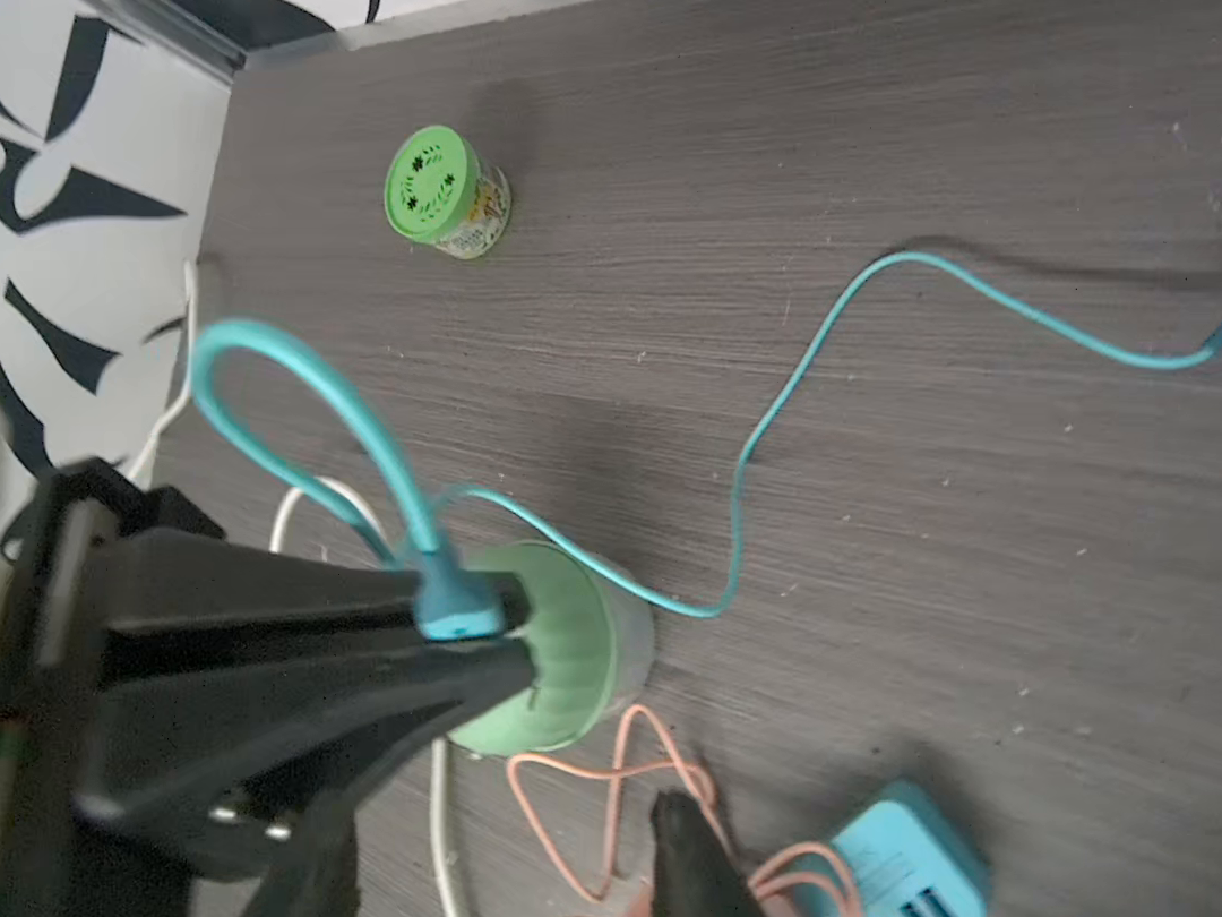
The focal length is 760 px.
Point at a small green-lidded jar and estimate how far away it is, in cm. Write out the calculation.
Pixel: (445, 194)
Opposite edges: (396, 154), (496, 243)
Apparent span = √((496 - 396)² + (243 - 154)²) = 134 px
Real span ≈ 8.3 cm
Distance = focal length · real span / apparent span = 760 · 8.3 / 134 = 47.1 cm
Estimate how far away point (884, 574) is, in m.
0.345
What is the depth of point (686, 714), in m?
0.383
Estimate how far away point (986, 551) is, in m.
0.324
